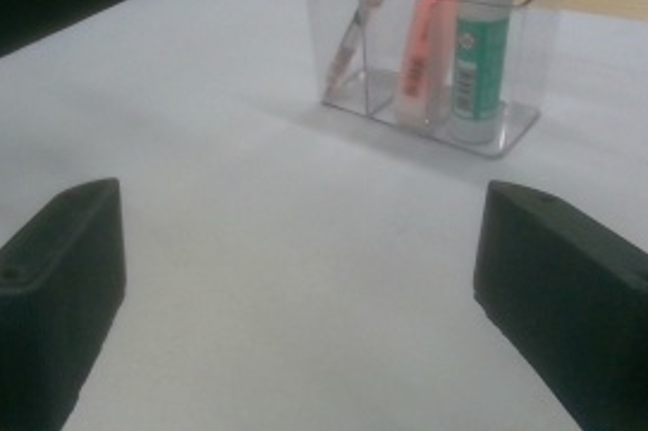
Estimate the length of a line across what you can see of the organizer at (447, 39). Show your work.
Real span: about 13.0 cm
Edge pixels: (313, 34), (552, 44)
Span in pixels = sqrt((552 - 313)^2 + (44 - 34)^2) = 239 px
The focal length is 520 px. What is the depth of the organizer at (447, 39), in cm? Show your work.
Distance from the camera = focal length * real span / span in pixels = 520 * 13.0 / 239 = 28.3 cm
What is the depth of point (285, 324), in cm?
22.2
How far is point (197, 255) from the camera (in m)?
0.264
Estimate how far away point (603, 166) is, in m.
0.264
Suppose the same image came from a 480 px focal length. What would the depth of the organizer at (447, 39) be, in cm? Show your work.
Distance from the camera = focal length * real span / span in pixels = 480 * 13.0 / 239 = 26.1 cm
